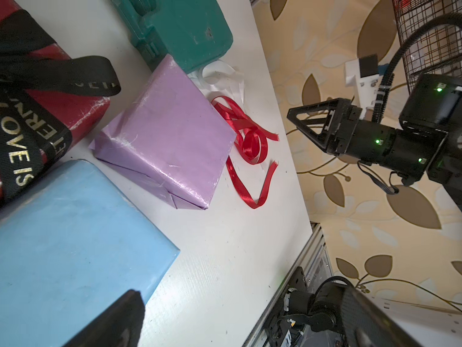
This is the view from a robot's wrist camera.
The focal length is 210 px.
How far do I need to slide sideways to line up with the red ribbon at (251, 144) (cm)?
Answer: Right: 1.8 centimeters.
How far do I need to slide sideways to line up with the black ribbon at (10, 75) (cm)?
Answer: Left: 16.6 centimeters.
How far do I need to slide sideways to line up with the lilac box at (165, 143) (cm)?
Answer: Left: 8.9 centimeters.
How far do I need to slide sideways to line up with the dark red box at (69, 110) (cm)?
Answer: Left: 14.7 centimeters.
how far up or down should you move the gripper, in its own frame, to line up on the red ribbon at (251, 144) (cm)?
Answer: Down: 5.0 centimeters.
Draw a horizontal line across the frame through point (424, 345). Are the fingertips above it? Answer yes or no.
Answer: Yes.
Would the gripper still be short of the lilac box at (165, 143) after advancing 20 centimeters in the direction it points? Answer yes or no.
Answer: No.
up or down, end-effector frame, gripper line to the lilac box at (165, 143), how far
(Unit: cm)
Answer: Up: 2.0 centimeters.
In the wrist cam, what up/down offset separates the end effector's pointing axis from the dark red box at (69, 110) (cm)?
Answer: Up: 6.1 centimeters.
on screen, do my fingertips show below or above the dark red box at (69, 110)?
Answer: Below.
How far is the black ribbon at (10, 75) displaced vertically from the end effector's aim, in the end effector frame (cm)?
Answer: Up: 8.6 centimeters.
